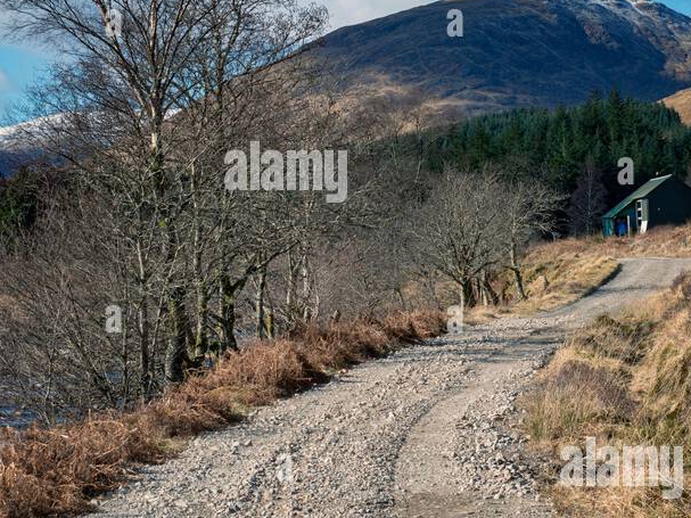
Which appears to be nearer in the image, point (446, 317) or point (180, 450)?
point (180, 450)

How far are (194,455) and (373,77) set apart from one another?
82.4 ft

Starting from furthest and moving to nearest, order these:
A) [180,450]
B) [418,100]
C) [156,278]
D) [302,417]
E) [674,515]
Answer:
[418,100] > [156,278] > [302,417] > [180,450] > [674,515]

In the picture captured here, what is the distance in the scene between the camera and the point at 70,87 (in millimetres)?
17007

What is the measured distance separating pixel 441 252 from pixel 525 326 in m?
15.7

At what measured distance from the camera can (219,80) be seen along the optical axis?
18636 millimetres

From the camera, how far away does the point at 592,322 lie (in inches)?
844

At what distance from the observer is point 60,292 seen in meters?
20.6

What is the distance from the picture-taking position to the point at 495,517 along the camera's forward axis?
841 cm

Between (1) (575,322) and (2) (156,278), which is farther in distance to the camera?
(1) (575,322)

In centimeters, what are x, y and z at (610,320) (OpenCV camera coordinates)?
(608, 140, 2019)

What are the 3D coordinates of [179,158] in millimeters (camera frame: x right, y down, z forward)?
(-3627, -2184, 18182)

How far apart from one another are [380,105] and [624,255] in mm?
31417

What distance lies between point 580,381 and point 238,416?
5289mm

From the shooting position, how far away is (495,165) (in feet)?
233

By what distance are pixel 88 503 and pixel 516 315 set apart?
82.6ft

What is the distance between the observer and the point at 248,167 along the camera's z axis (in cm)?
1896

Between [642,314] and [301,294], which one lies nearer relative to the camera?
[642,314]

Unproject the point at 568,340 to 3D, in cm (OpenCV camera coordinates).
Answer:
(510, 187, 2012)

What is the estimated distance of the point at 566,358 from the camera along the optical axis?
16.2m

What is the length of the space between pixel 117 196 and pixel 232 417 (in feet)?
21.9

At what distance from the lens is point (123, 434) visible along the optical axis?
1040 cm

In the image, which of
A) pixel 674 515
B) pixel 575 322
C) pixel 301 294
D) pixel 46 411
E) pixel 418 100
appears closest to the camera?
pixel 674 515
